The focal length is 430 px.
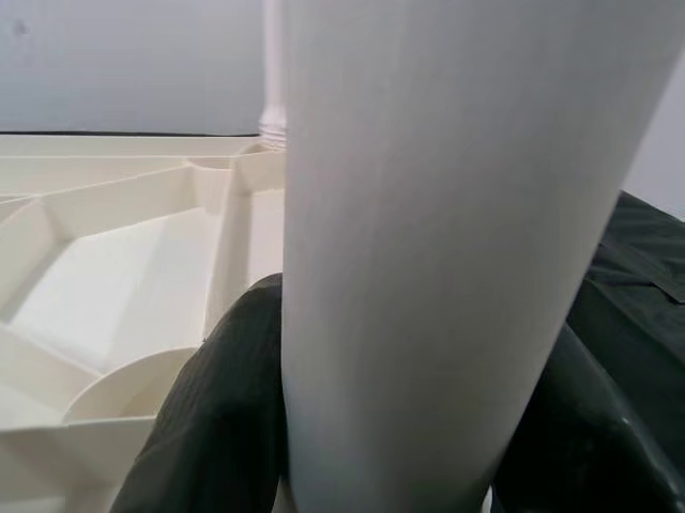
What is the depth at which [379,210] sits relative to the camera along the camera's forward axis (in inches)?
2.02

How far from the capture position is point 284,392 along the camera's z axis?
0.060m

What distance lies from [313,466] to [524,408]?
30mm

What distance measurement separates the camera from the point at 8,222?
24.2 centimetres

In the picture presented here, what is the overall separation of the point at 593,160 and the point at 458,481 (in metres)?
0.043

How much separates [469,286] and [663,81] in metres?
0.029

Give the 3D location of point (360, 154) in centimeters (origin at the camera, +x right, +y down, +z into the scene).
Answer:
(0.2, -1.1, 5.0)

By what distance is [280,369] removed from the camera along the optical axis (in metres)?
0.061

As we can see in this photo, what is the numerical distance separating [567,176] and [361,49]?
2.6cm

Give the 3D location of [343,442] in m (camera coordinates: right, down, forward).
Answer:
(0.000, 0.025, 0.056)

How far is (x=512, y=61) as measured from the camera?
42 mm

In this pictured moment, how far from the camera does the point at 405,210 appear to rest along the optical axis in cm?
5.0

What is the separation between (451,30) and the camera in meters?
0.042

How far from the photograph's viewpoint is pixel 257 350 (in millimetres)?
61

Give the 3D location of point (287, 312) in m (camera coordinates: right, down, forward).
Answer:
(-0.007, 0.008, 0.057)

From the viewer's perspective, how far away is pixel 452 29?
0.042 m
